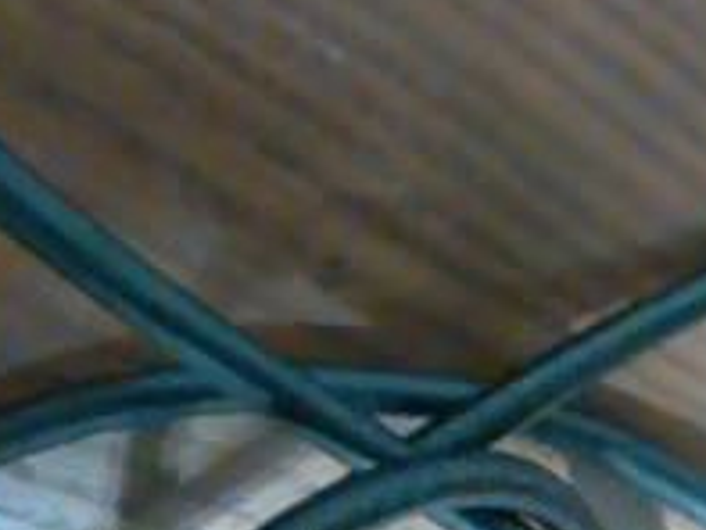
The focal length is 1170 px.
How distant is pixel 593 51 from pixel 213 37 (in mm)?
34

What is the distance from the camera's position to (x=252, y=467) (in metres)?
0.106

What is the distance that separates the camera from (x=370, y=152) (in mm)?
99

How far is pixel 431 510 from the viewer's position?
10.8cm

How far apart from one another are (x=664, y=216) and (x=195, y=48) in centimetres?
4.8

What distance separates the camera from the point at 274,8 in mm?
92

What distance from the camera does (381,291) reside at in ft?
0.340

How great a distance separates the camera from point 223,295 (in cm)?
9.9

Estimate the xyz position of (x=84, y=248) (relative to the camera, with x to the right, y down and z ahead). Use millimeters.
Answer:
(-21, -1, 93)

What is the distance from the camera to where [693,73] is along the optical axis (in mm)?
105

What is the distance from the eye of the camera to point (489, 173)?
0.103m

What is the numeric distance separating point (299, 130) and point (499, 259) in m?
0.023

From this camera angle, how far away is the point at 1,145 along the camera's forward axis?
3.49 inches

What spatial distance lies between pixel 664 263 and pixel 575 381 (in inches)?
0.58

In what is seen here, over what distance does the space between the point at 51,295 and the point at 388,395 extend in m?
0.031

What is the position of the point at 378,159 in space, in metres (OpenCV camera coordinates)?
(0.002, -0.009, 0.099)

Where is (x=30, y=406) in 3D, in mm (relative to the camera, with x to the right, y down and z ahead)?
(-26, 11, 97)
